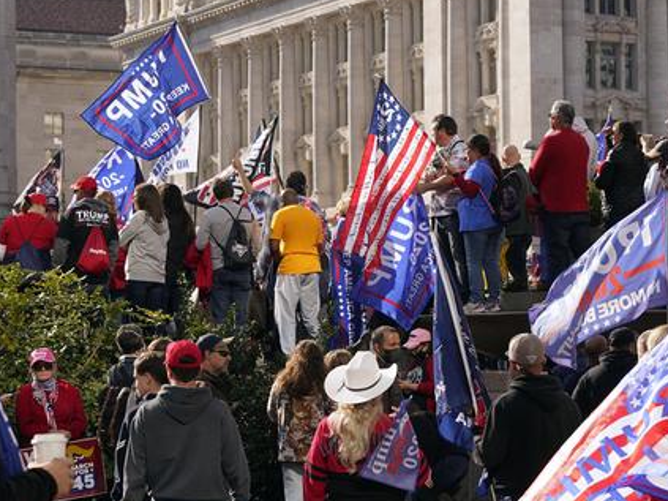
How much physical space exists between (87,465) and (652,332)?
3231mm

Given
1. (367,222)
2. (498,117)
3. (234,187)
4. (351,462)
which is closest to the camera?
(351,462)

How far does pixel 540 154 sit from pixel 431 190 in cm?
101

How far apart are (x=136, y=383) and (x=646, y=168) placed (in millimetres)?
8519

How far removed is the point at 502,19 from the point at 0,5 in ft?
74.2

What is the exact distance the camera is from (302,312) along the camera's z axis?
1931cm

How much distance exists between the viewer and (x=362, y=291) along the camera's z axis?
17.1 m

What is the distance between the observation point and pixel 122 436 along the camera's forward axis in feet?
40.7

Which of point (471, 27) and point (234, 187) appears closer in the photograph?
point (234, 187)

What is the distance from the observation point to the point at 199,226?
64.8 ft

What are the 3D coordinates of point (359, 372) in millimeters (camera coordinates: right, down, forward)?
(125, 601, 10936)

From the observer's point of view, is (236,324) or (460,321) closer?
(460,321)

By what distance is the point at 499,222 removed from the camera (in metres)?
19.3

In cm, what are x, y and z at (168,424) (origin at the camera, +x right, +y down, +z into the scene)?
(-83, 87, 1114)

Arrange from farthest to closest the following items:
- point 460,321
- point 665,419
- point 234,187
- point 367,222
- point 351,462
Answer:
point 234,187, point 367,222, point 460,321, point 351,462, point 665,419

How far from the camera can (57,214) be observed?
23.7 m

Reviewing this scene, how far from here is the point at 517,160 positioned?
1928 centimetres

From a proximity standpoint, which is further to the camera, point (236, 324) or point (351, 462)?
point (236, 324)

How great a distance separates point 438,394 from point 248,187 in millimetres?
7606

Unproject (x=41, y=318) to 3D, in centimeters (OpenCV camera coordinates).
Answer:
(-214, 50, 1629)

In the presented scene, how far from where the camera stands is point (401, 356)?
599 inches

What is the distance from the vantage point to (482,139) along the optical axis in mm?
18897

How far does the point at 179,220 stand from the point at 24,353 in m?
3.53
